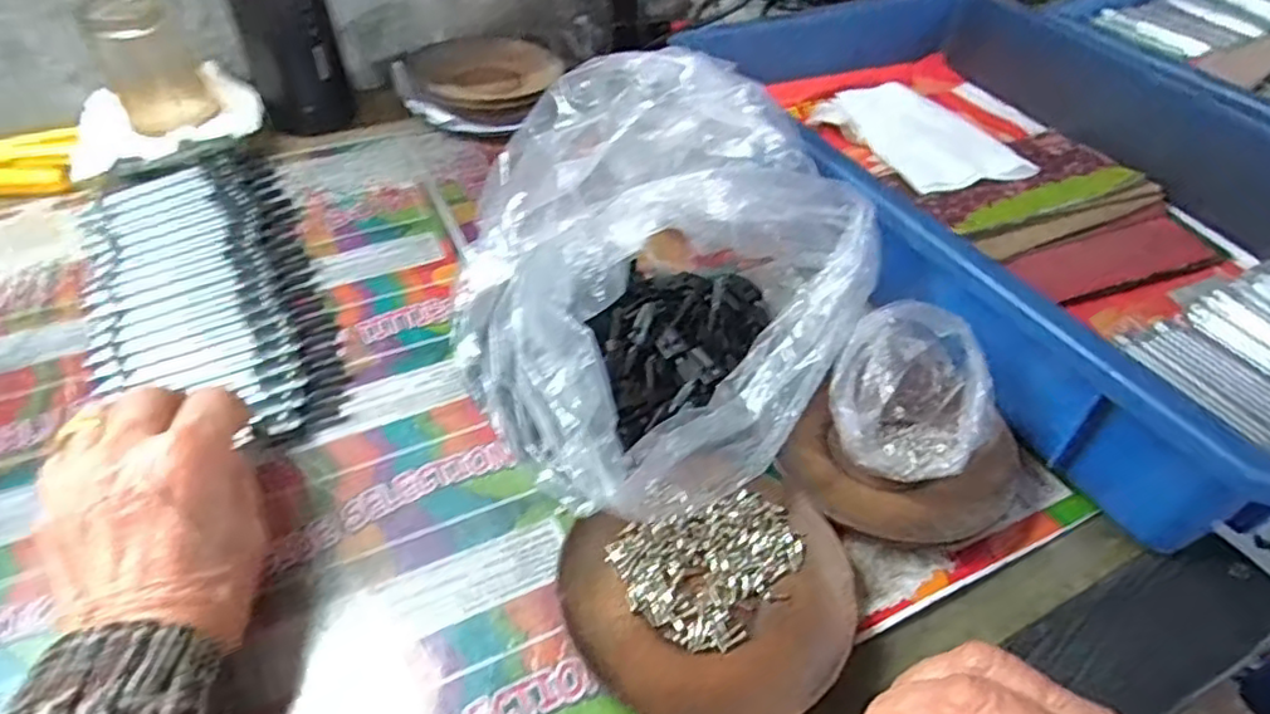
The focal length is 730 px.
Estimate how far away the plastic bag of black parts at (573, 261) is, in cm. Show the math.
Endpoints: (775, 103), (540, 487)
Physical size ≈ 22.2 cm
Size in pixels = √((775 − 540)² + (487 − 103)²) = 450 px
Distance = focal length × physical size ÷ size in pixels = 730 × 22.2 ÷ 450 = 36.0 cm
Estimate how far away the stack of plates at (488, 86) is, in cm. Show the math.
Endpoints: (390, 70), (565, 70)
Physical size ≈ 13.9 cm
Size in pixels = 565 − 390 = 175 px
Distance = focal length × physical size ÷ size in pixels = 730 × 13.9 ÷ 175 = 58.0 cm
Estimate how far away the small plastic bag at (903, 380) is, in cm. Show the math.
Endpoints: (913, 300), (913, 482)
Physical size ≈ 8.4 cm
Size in pixels = 482 − 300 = 182 px
Distance = focal length × physical size ÷ size in pixels = 730 × 8.4 ÷ 182 = 33.7 cm
